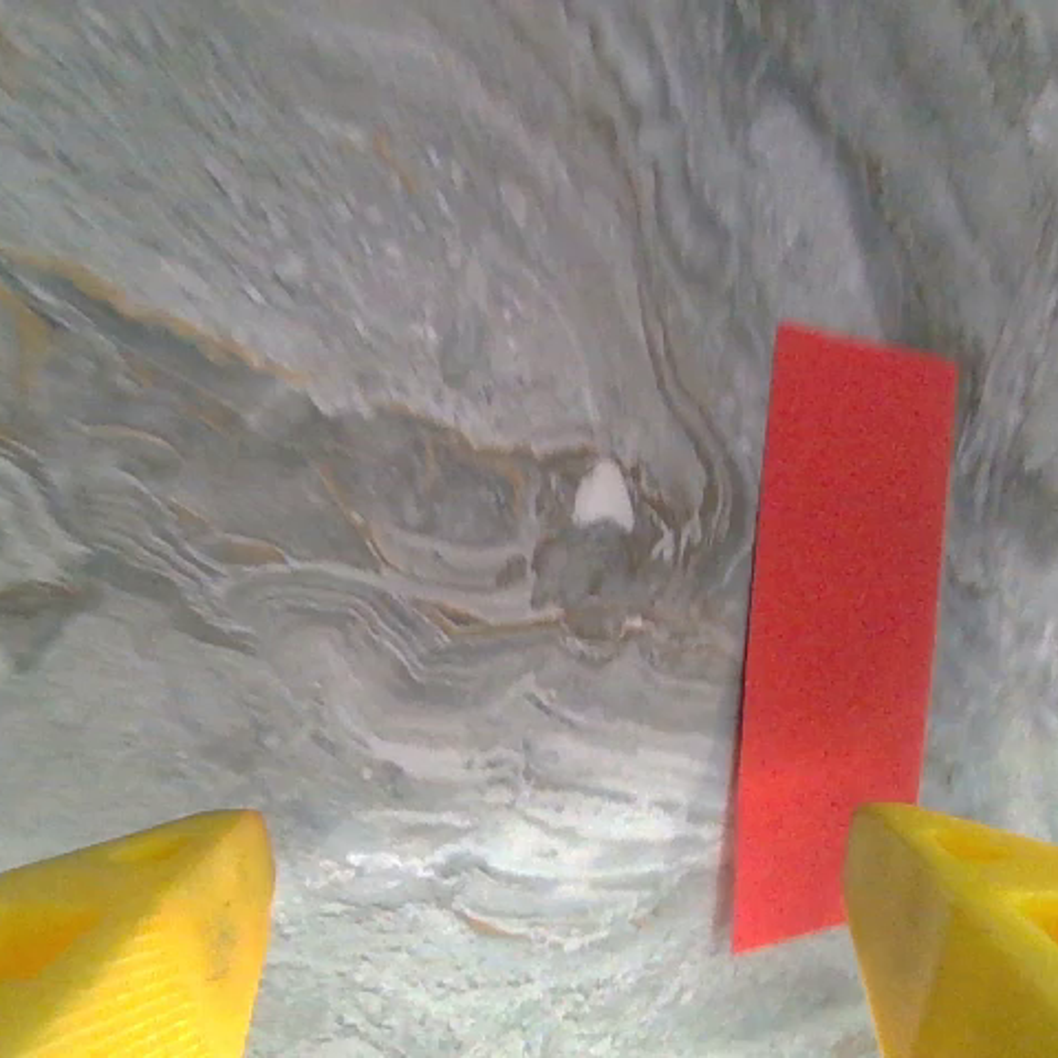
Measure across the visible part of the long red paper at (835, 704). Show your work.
Actual span ~ 21.1 cm
Endpoints: (816, 929), (866, 343)
Span in the image = sqrt((866 - 816)**2 + (929 - 343)**2) = 588 px
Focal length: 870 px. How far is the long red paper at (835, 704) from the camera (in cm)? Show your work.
Distance = focal length * actual span / span in the image = 870 * 21.1 / 588 = 31.2 cm
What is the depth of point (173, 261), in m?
0.154
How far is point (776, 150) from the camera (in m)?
0.252
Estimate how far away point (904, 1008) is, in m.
0.080
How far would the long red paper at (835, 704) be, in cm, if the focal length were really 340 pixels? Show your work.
Distance = focal length * actual span / span in the image = 340 * 21.1 / 588 = 12.2 cm
